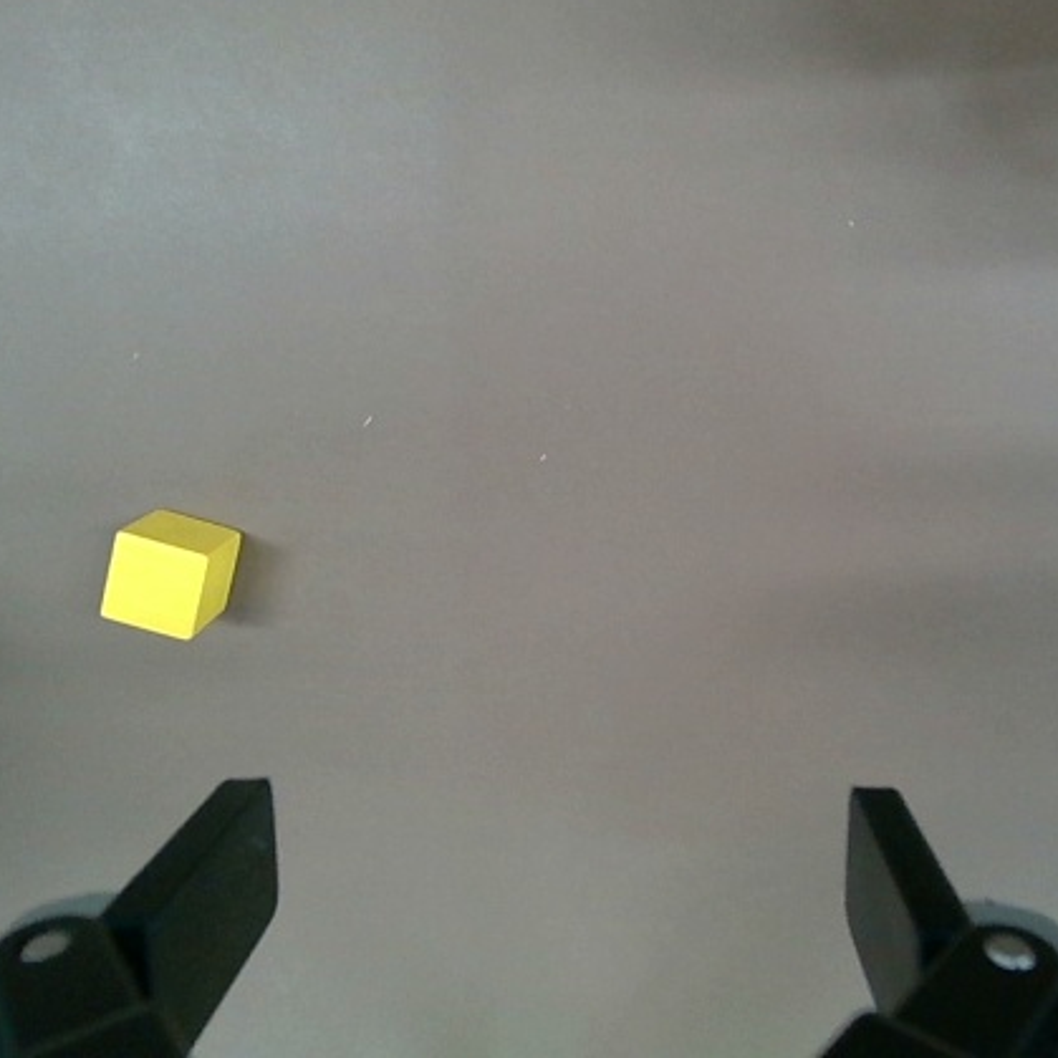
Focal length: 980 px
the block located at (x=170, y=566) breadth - 0.060m.
